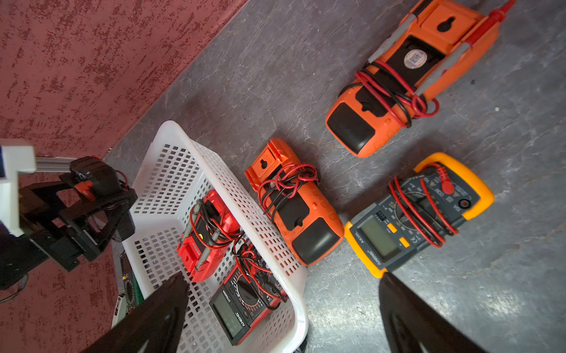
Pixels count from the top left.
For 'the gripper does not have the yellow multimeter on its ___ side' to be accurate in the camera view, which word goes in the blank, left or right?
=> left
For someone facing the lens head-on, which arm, left or right, would have to reach across their body to touch the yellow multimeter?
=> right
